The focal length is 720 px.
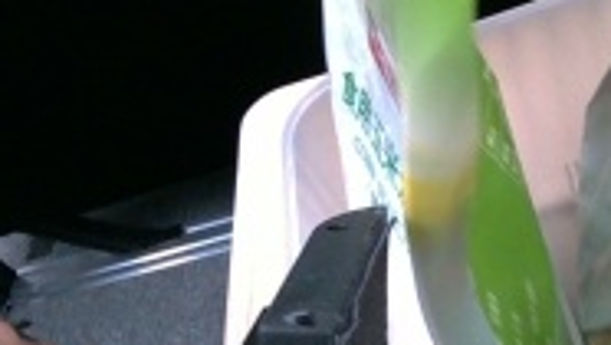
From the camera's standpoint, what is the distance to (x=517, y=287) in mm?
162

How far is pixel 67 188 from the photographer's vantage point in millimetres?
1175

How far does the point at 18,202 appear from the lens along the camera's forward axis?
1.195 m

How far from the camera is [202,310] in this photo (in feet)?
3.894

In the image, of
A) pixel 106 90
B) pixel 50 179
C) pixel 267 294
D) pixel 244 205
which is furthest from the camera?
pixel 50 179

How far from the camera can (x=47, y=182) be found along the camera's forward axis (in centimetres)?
116.4

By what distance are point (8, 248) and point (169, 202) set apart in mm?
318

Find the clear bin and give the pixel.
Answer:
(267, 169)

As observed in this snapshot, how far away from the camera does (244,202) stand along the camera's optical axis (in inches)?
14.47

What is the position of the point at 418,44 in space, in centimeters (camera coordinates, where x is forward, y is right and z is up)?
(8.4, 1.3, 1.5)

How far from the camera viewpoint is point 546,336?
0.166 m

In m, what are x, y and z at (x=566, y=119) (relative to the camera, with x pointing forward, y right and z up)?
(0.265, 0.101, 0.021)

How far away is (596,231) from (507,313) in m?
0.079

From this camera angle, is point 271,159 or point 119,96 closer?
point 271,159

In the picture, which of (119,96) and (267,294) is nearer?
(267,294)

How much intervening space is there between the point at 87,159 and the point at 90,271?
0.982 ft

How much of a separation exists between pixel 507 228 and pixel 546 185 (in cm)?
13.4

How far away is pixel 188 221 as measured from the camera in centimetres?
132.4
